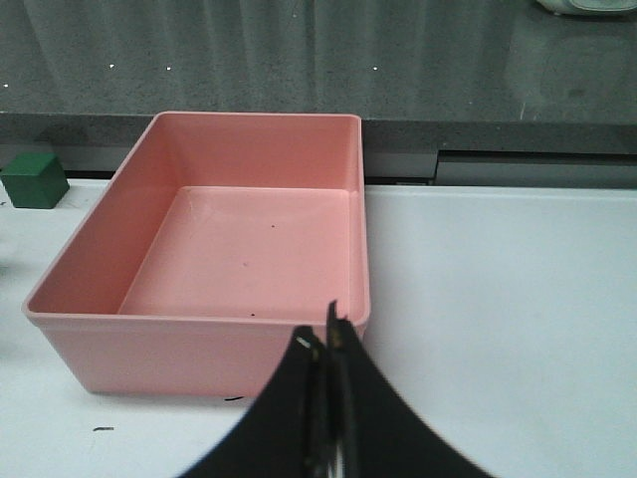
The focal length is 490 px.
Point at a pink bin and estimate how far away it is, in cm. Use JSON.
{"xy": [220, 243], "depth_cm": 54.2}
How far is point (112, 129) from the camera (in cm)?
60.7
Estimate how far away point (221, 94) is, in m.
0.64
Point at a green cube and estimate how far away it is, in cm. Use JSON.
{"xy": [34, 179], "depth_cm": 57.8}
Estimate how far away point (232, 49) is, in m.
0.78
